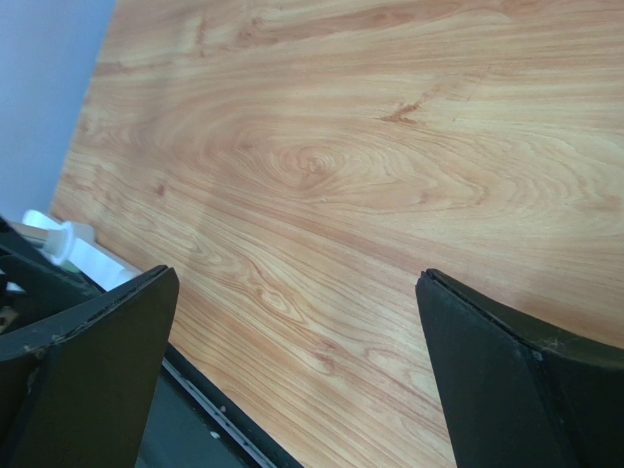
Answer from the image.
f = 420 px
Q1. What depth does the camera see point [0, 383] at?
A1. Measured from the camera, point [0, 383] is 0.063 m away.

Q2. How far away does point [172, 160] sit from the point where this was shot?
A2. Along the camera's viewing axis, point [172, 160] is 0.405 m out.

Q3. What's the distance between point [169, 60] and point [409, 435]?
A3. In the real scene, point [169, 60] and point [409, 435] are separated by 0.439 m, point to point.

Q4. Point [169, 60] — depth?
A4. Point [169, 60] appears at a camera distance of 0.458 m.

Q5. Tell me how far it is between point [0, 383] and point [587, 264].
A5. A string stretched from point [0, 383] to point [587, 264] would measure 0.186 m.

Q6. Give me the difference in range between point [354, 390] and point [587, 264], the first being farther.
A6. Relative to the camera, point [354, 390] is deeper than point [587, 264] by 0.055 m.

